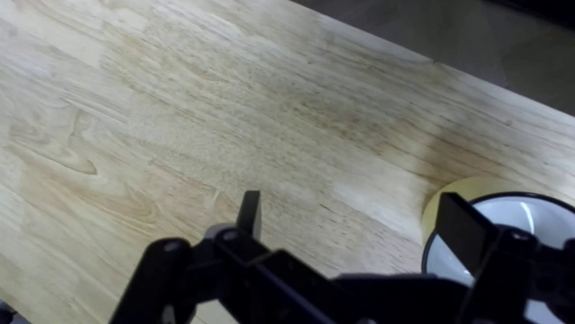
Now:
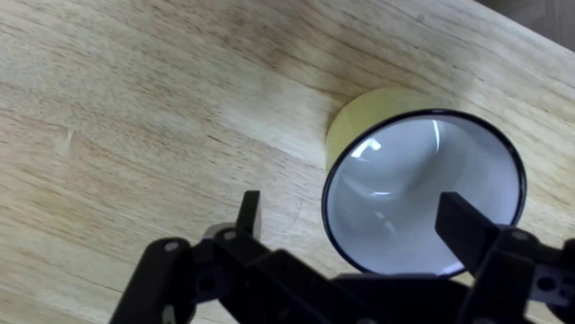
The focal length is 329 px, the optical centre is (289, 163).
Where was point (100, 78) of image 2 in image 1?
[247, 155]
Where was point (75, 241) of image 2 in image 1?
hidden
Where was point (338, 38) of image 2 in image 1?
[436, 135]
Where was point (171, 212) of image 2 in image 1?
hidden
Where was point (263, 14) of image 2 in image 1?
[375, 115]
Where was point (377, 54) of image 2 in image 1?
[470, 149]
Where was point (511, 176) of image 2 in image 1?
out of view
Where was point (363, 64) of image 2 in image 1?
[457, 156]
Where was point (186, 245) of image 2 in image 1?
on the gripper
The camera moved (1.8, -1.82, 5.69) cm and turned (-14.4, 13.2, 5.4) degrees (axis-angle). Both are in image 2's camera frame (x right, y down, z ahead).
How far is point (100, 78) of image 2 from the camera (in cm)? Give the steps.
Match in image 1: (247, 155)
Lens distortion: small
Corrected for the turn = (247, 155) rotated by (14.4, -13.2, -5.4) degrees = (158, 75)
Parallax in x = 158 − 100 = 58 px
Pixels from centre = 158 − 289 = -131 px
Depth = (focal length × move right − pixels from centre × move ahead) / parallax = (329 × 1.8 − (-131) × 5.69) / 58 = (592.2 − (-745.39)) / 58 = 1337.59 / 58 = 23.1 cm
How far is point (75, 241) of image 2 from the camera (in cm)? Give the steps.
Match in image 1: hidden, so can't triangulate
Estimated depth ≈ 29.4 cm
